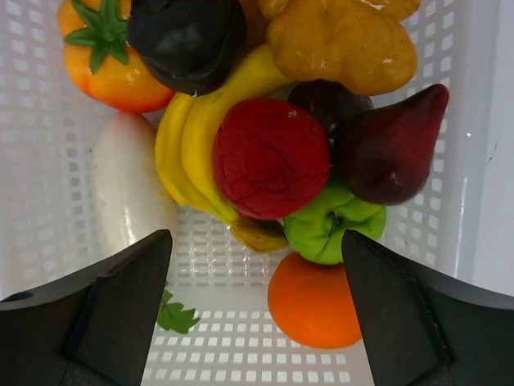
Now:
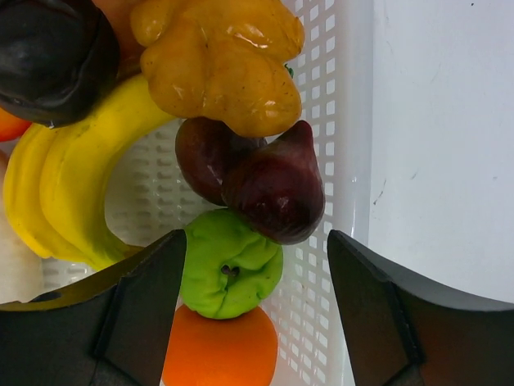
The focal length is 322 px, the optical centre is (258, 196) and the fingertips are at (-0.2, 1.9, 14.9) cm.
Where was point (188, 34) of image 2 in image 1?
[310, 4]
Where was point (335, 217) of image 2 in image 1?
[445, 173]
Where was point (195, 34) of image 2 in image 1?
[316, 3]
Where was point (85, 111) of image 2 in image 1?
[222, 81]
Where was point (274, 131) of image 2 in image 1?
[390, 88]
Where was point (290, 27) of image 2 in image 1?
out of view
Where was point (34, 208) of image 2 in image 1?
[177, 164]
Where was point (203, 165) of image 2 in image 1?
[315, 125]
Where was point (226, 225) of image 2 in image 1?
[334, 178]
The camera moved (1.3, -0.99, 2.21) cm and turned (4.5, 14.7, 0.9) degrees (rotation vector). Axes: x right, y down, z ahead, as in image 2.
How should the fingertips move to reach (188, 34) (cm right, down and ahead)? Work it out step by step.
Same point in image 1: (310, 4)
Lens distortion: small
With the camera's turn undone = (310, 4) rotated by (-4.5, -14.7, -0.9) degrees = (224, 38)
Parallax in x = 224 - 188 = 36 px
Pixels from centre = 224 - 258 = -34 px
Depth = (focal length × move right - pixels from centre × move ahead) / parallax = (322 × 1.3 - (-34) × 2.21) / 36 = (418.6 - (-75.14)) / 36 = 493.74 / 36 = 13.7 cm
Right of the camera = (x - centre x) × depth / focal length = (188 - 258) × 13.7 / 322 = -3.0 cm
Down from the camera = (y - centre y) × depth / focal length = (34 - 196) × 13.7 / 322 = -6.9 cm
From the fingertips = (right, down, depth) - fingertips = (-3.0, -6.9, 13.7) - (-0.2, 1.9, 14.9) = (-2.8, -8.8, -1.2) cm
Would closing now pinch that exact spot? no
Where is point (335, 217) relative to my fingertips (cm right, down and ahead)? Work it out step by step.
Same point in image 1: (445, 173)
Lens distortion: small
With the camera's turn undone = (445, 173) rotated by (-4.5, -14.7, -0.9) degrees = (346, 197)
Parallax in y = 197 - 217 = -20 px
Pixels from centre = 197 - 196 = 1 px
Depth = (focal length × move down - pixels from centre × move ahead) / parallax = (322 × (-0.99) - 1 × 2.21) / (-20) = (-318.78 - 2.21) / (-20) = -320.99 / (-20) = 16.0 cm
Right of the camera = (x - centre x) × depth / focal length = (335 - 258) × 16.0 / 322 = 3.8 cm
Down from the camera = (y - centre y) × depth / focal length = (217 - 196) × 16.0 / 322 = 1.0 cm
From the fingertips = (right, down, depth) - fingertips = (3.8, 1.0, 16.0) - (-0.2, 1.9, 14.9) = (4.0, -0.9, 1.1) cm
Would closing now pinch that exact spot? maybe
